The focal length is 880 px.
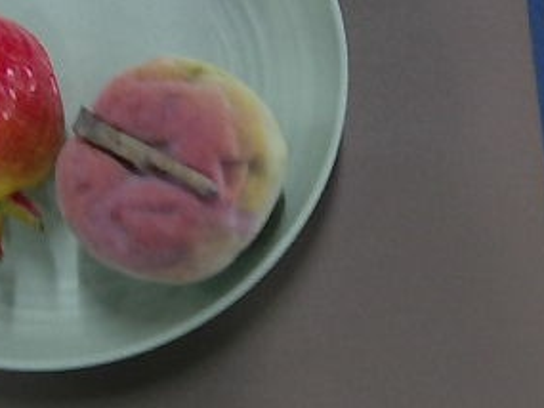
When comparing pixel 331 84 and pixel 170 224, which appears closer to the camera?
pixel 170 224

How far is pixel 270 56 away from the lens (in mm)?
357

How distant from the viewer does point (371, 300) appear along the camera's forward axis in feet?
1.16

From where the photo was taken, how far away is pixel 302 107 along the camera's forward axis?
1.144ft

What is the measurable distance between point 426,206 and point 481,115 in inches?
1.76

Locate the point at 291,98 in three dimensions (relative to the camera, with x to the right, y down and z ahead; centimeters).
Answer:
(0.8, -4.2, 35.2)

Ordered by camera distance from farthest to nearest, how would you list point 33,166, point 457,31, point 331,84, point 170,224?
point 457,31 → point 331,84 → point 33,166 → point 170,224

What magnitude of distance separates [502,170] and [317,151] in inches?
3.18

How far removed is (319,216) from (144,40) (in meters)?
0.10

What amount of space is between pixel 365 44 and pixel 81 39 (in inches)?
4.67

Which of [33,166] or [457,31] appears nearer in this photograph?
[33,166]

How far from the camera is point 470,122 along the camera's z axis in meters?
0.36

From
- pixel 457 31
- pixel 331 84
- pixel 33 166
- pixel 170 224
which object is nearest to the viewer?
pixel 170 224

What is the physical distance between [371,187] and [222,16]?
9.4cm

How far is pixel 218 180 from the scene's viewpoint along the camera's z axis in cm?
28.8

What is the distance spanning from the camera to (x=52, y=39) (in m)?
0.36

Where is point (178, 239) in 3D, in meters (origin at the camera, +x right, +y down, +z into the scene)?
(-0.031, 0.011, 0.286)

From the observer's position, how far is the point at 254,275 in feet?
1.05

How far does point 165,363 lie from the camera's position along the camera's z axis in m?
0.35

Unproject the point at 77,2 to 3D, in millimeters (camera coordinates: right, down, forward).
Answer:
(-82, -85, 364)

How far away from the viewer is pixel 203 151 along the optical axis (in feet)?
0.94

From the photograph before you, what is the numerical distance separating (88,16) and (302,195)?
0.12 meters
